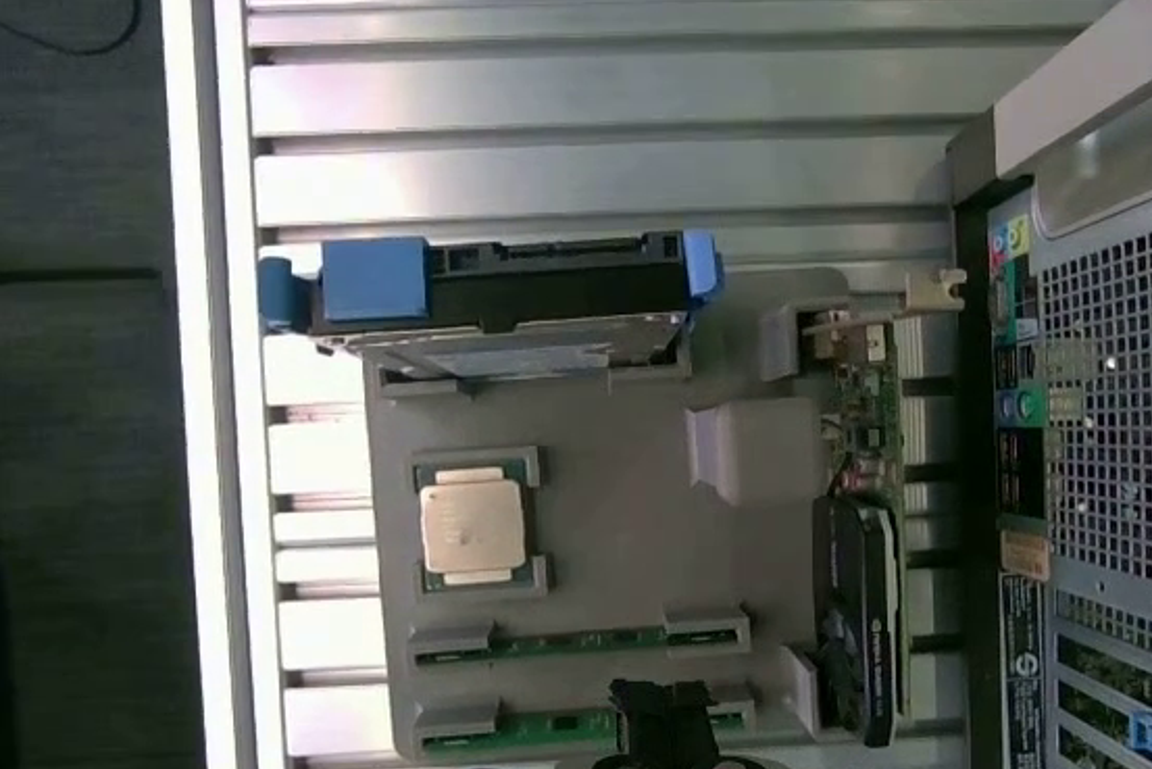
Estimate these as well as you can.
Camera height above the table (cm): 36.7
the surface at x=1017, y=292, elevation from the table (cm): 3.6
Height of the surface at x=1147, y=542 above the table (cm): 10.7
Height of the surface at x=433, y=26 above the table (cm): 0.0
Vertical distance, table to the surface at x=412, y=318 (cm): 15.3
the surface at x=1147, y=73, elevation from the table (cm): 14.2
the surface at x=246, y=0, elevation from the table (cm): 0.0
